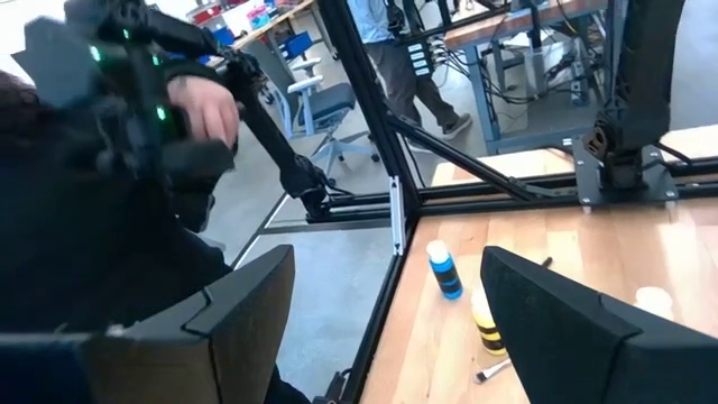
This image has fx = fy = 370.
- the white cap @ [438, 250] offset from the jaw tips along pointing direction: 37.6 centimetres
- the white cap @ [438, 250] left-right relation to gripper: Right
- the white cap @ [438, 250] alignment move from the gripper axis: Right by 10.6 centimetres / down by 20.2 centimetres
